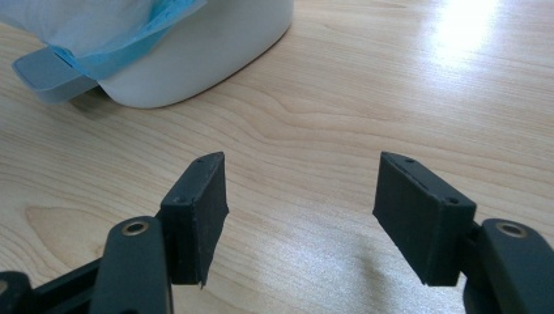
The 3D distance between the surface at (x=354, y=85) and the surface at (x=357, y=271) comes to 4.8 inches.
Seen from the camera, the surface at (x=116, y=50) lies at a depth of 5.9 inches.
The photo places the surface at (x=237, y=221) at a depth of 5.4 inches.
